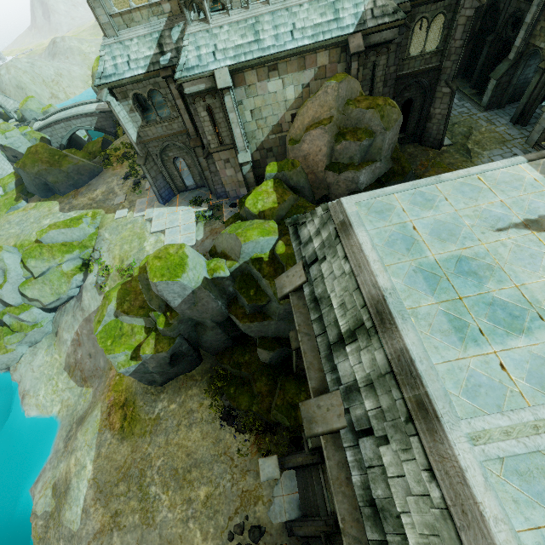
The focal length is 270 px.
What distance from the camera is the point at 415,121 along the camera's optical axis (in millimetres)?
20781

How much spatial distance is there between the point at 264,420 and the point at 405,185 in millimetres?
14206

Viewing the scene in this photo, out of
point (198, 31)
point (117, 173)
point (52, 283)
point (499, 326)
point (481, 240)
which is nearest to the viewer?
point (499, 326)

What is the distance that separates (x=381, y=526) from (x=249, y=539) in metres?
11.9

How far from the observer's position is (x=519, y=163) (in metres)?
6.45

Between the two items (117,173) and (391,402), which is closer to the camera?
(391,402)

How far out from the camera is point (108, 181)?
2628cm

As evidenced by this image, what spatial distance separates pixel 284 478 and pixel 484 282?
45.9 ft

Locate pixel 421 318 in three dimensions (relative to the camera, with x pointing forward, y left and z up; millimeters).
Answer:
(4805, -2635, -818)

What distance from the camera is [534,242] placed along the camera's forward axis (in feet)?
17.3

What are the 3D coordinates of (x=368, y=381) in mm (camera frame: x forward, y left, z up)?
(5156, -1813, -2054)

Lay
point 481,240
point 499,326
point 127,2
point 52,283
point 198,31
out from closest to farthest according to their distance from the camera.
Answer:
point 499,326
point 481,240
point 198,31
point 127,2
point 52,283

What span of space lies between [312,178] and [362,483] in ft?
49.2

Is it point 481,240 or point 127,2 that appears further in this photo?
point 127,2

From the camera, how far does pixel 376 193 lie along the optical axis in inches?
263

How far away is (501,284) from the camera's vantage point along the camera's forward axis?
4.91 meters

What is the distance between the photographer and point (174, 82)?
629 inches

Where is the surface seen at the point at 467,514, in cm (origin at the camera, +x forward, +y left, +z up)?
(349, -250, -310)

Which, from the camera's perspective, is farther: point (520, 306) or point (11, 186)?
point (11, 186)

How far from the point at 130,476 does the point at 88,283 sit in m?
13.2

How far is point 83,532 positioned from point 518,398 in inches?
814

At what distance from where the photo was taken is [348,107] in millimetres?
14016

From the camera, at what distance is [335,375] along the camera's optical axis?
19.2 feet
